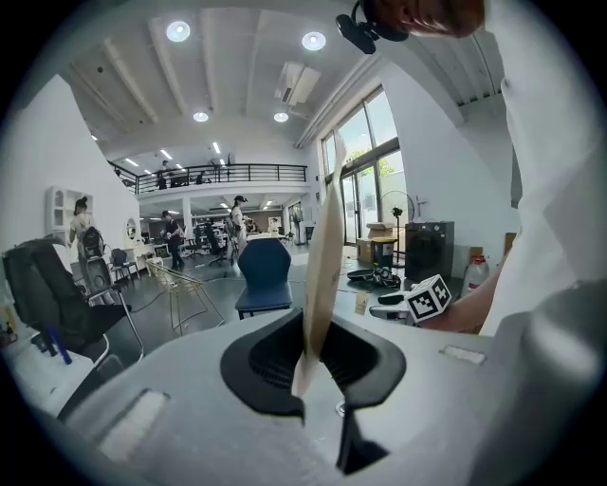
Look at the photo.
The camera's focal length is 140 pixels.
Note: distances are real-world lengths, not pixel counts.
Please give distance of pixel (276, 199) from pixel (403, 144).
Around 6.08 m.

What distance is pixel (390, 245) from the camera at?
Around 2.41 m.

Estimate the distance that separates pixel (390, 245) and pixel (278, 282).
Around 2.19 m.

